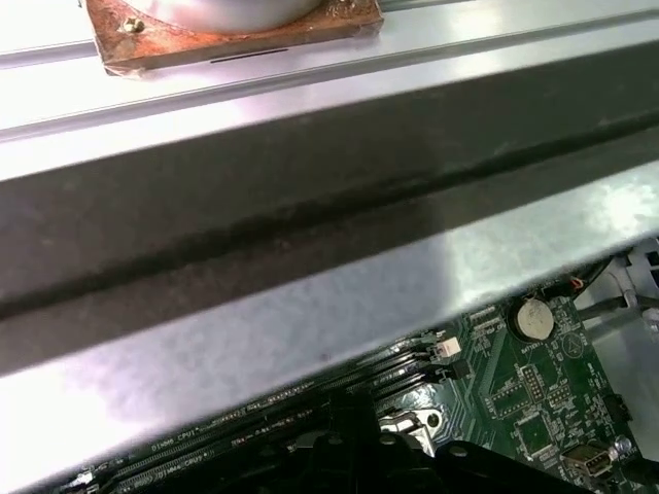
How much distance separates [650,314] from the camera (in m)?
0.231

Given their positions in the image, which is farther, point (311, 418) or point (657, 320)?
point (657, 320)

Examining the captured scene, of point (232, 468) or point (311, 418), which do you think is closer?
point (232, 468)

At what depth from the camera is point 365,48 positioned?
0.782 feet

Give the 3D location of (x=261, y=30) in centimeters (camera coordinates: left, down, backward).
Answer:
(3.6, -12.0, -22.0)

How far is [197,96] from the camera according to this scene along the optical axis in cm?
21.3

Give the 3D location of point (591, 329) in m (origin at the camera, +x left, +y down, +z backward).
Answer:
(-0.147, 0.044, -0.226)

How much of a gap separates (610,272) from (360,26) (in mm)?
205

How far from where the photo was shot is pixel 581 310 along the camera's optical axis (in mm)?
226

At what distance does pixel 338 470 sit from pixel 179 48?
8.24 inches

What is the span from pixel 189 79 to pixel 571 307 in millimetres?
231

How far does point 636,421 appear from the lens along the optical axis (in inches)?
8.53

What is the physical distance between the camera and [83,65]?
20.4 cm

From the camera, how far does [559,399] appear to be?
19.4 cm

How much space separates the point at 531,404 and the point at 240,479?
6.03 inches

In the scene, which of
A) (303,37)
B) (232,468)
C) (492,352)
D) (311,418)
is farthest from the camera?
(303,37)

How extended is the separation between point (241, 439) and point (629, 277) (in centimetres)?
23.6

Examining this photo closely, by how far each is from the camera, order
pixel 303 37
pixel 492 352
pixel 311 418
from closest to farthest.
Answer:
pixel 311 418 → pixel 492 352 → pixel 303 37

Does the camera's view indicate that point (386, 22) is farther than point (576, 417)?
Yes

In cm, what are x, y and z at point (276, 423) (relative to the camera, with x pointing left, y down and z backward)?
(2.0, 6.9, -16.4)

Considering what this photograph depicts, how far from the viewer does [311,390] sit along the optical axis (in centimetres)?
16.9

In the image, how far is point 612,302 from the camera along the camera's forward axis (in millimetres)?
232

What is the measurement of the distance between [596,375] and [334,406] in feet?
0.481
